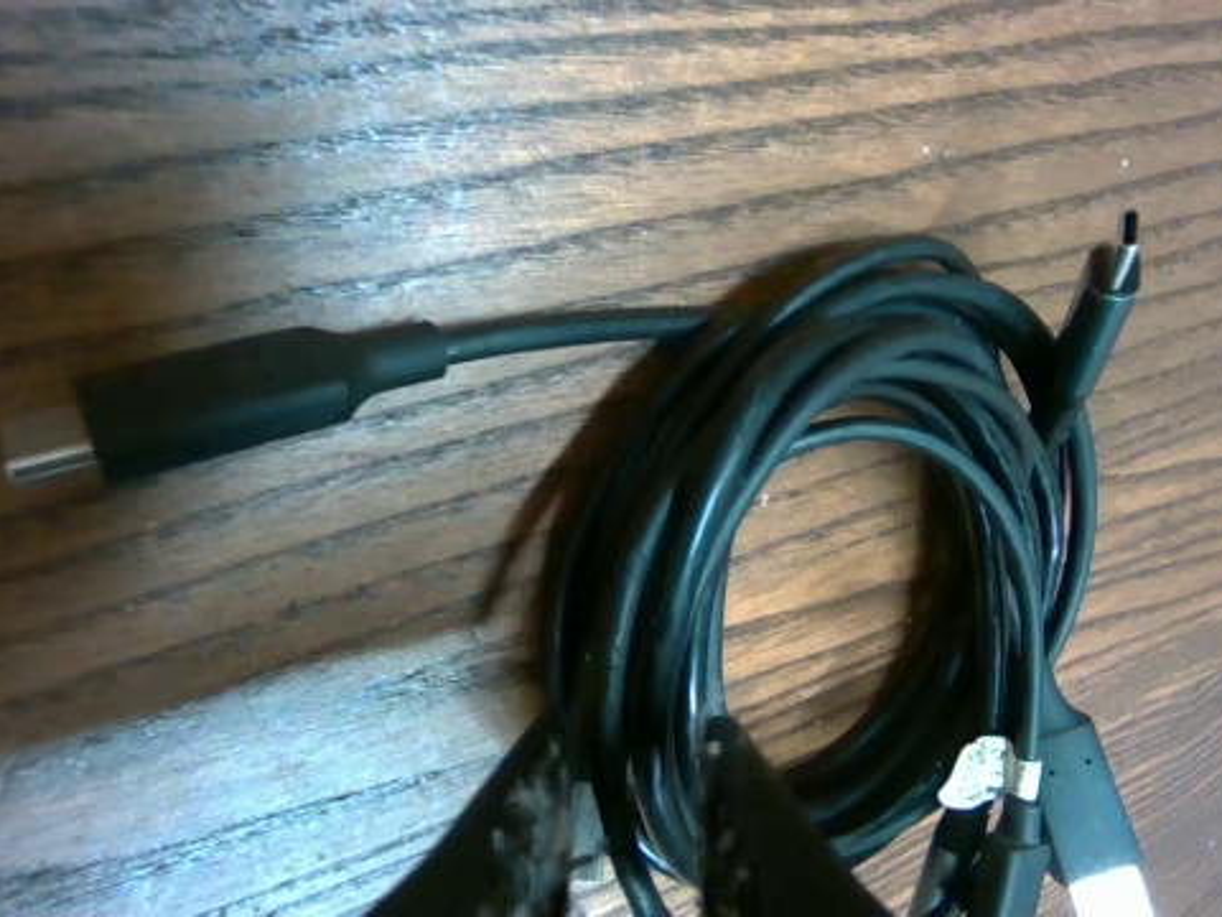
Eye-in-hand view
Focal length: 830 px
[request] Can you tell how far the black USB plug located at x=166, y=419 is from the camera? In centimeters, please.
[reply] 7.8 centimeters
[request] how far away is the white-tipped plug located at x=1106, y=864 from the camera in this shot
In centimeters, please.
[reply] 13.2 centimeters
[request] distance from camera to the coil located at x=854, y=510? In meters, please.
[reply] 0.142 meters
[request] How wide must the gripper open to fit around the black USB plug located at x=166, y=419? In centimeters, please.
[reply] 1.1 centimeters
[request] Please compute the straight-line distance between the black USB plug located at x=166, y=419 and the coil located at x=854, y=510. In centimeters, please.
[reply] 10.4 centimeters
